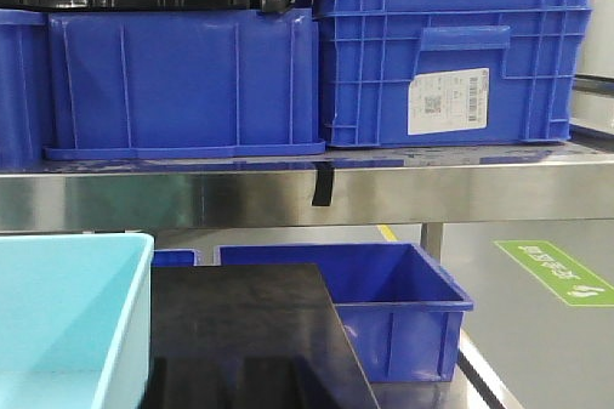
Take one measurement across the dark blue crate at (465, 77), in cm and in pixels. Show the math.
True size ≈ 31.5 cm
Edge pixels: (322, 81), (573, 75)
Size in the image = √((573 − 322)² + (81 − 75)²) = 251 px
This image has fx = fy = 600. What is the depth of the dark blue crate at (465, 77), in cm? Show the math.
Distance from the camera = focal length × true size ÷ size in the image = 600 × 31.5 ÷ 251 = 75.3 cm
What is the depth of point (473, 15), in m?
0.74
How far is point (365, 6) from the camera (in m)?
0.73
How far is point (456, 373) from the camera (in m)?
1.30
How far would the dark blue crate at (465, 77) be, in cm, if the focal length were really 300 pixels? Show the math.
Distance from the camera = focal length × true size ÷ size in the image = 300 × 31.5 ÷ 251 = 37.6 cm
